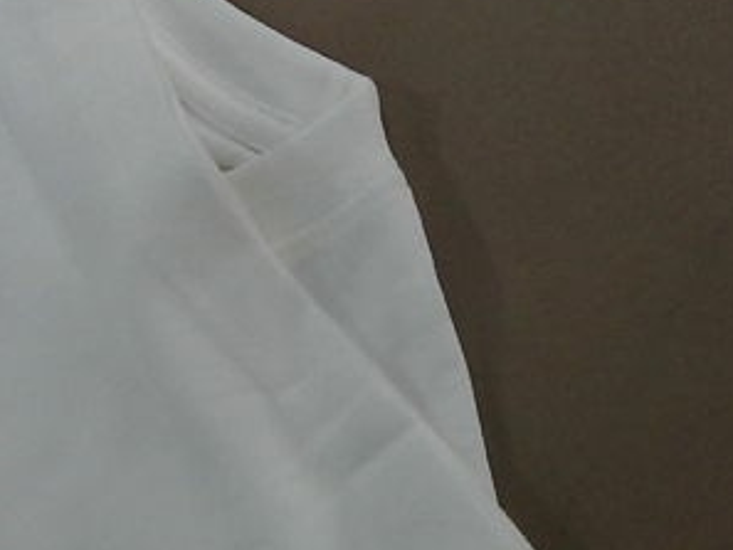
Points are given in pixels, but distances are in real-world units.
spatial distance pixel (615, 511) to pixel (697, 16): 11.0 centimeters
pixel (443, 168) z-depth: 26.0 centimeters
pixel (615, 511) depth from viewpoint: 23.7 centimeters
